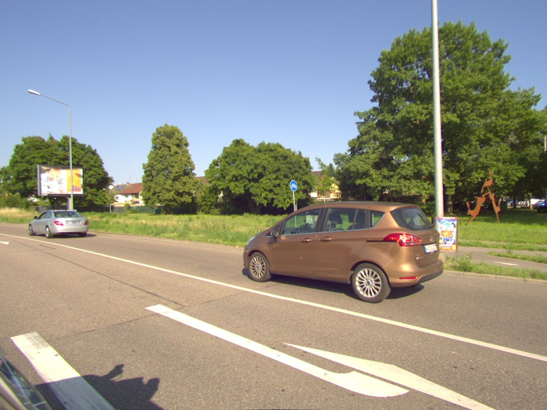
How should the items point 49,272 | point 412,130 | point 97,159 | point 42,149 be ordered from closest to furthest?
point 49,272 < point 412,130 < point 42,149 < point 97,159

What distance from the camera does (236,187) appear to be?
43.6 metres

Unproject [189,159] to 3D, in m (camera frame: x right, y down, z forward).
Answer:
(-14.89, -7.94, 61.10)

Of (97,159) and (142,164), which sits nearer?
(142,164)

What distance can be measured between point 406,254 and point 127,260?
795cm

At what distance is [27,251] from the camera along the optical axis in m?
12.3

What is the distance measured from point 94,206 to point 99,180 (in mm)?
15854

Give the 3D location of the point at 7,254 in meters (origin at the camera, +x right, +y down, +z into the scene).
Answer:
(-8.75, 1.59, 11.50)

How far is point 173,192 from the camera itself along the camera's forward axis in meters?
55.1

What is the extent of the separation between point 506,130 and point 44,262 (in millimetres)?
43630

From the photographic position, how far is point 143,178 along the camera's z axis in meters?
56.5

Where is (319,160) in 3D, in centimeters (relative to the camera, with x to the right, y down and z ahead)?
(558, -530, 4135)

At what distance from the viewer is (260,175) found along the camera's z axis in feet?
162

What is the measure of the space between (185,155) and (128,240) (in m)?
43.5

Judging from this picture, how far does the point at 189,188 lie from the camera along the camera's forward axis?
56382mm

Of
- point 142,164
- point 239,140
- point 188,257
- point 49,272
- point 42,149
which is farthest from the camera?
point 42,149

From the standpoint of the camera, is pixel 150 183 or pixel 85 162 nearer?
pixel 150 183

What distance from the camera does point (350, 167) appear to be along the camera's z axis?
38.7 metres

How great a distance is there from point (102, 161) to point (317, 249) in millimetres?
72463

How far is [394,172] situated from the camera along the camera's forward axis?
36802 millimetres

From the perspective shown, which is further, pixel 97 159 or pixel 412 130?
pixel 97 159

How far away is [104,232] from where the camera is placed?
20984 mm

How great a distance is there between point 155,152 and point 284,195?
25861 millimetres
